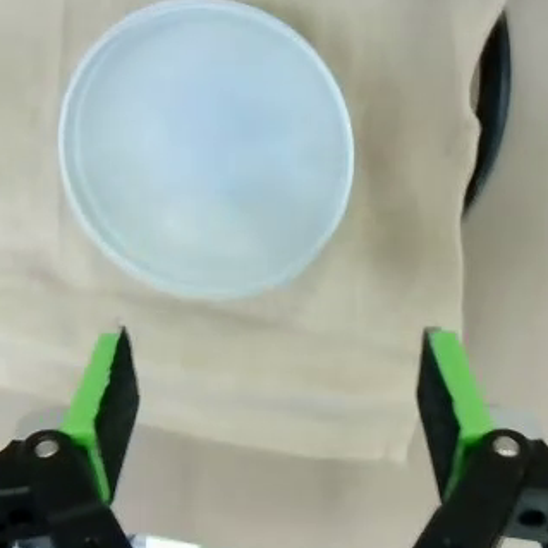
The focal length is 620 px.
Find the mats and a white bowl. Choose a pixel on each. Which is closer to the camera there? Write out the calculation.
Mats: at (492, 124), depth ≈ 23.3 cm
White bowl: at (208, 146), depth ≈ 26.1 cm
Comparison: 23.3 < 26.1
Closer to the camera: mats
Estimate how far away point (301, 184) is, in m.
0.257
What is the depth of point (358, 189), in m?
0.265
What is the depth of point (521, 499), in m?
0.091
